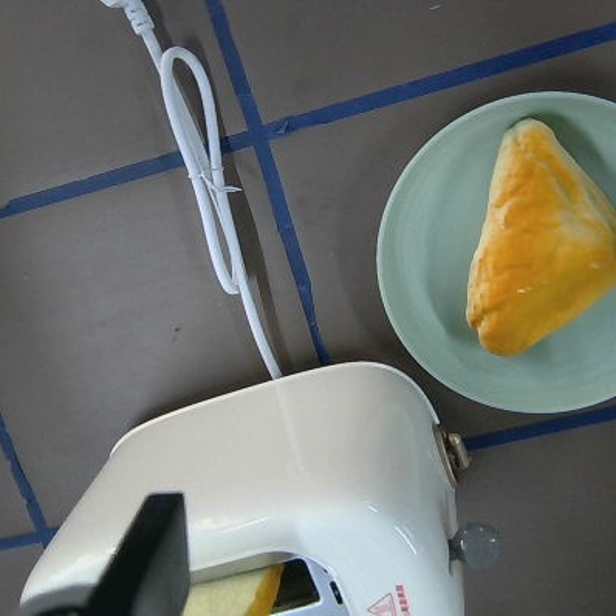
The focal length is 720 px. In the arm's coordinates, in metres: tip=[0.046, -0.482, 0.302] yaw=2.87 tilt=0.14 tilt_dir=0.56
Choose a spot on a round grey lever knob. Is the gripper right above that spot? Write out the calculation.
Round grey lever knob: pixel (475, 545)
Where the gripper would land: (412, 245)
Gap right in the picture ≈ 0.033 m
Gap up in the picture ≈ -0.129 m
Picture right, in the arm's axes = (cos(yaw), sin(yaw)) = (cos(2.87), sin(2.87)) = (-0.963, 0.268)
Picture up, in the arm's axes = (-sin(yaw), cos(yaw)) = (-0.268, -0.963)
Move = gap right × picture right + gap up × picture up = 0.033 × (-0.963, 0.268) + (-0.129) × (-0.268, -0.963) = (0.003, 0.133) m
Target = tip + move = (0.046, -0.482) + (0.003, 0.133) = (0.049, -0.349) m
Distance to move = √(0.003² + 0.133²) = 0.133 m
Lined up (within 0.02 m)? 0.133 ≥ 0.02, so no
